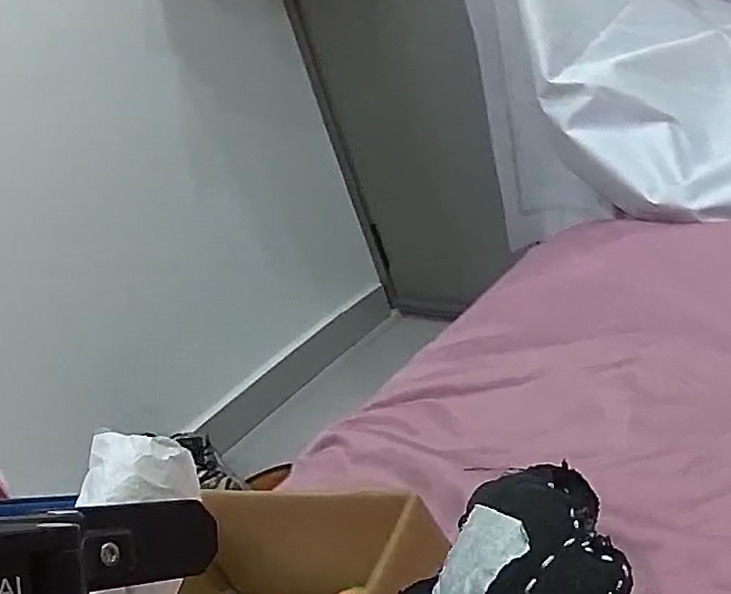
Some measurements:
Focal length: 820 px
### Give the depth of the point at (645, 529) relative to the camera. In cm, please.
38 centimeters or so.

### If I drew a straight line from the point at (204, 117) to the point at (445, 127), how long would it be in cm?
Just about 46 centimeters.

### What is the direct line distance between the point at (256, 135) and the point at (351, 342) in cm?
It comes to 50 centimeters.

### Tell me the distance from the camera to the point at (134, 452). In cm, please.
Close to 20 centimeters.

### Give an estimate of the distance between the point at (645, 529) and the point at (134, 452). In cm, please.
They're about 27 centimeters apart.

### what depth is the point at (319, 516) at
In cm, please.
That's 36 centimeters.

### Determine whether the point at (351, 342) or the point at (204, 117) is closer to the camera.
Pretty sure it's the point at (204, 117).

